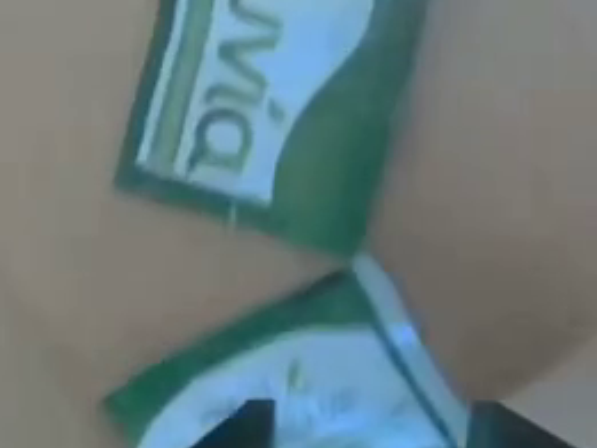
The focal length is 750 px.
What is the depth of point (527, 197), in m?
0.12
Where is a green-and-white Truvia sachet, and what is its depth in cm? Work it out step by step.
Location: (293, 1)
Endpoints: (158, 25), (406, 88)
Size in pixels = √((406 − 158)² + (88 − 25)²) = 256 px
True size ≈ 4.0 cm
Distance from the camera = focal length × true size / size in pixels = 750 × 4.0 / 256 = 11.7 cm
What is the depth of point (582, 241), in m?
0.12
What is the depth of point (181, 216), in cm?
12.3
